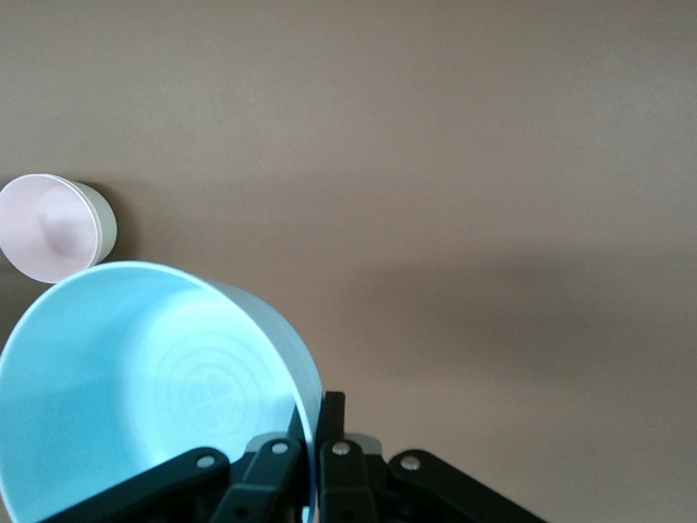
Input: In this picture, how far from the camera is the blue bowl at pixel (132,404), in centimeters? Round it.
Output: 18 centimeters
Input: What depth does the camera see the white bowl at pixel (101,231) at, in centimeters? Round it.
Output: 46 centimeters
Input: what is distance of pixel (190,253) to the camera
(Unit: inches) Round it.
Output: 20 inches
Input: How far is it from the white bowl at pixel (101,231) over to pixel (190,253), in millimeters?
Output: 95 millimeters
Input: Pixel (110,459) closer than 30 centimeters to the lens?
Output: yes
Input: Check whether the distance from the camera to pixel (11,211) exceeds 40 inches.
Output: no
